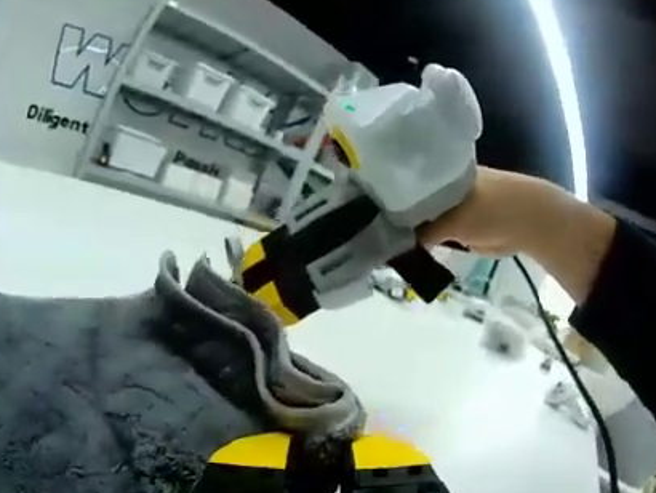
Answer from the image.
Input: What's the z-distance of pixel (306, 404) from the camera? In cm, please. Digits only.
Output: 11.3
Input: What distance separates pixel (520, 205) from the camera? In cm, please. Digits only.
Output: 21.3
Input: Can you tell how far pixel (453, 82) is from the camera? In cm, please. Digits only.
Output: 14.5
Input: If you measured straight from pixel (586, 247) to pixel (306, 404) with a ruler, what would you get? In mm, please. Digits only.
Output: 233
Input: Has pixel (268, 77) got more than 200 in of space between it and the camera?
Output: no
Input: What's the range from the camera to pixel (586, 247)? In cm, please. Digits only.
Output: 20.4
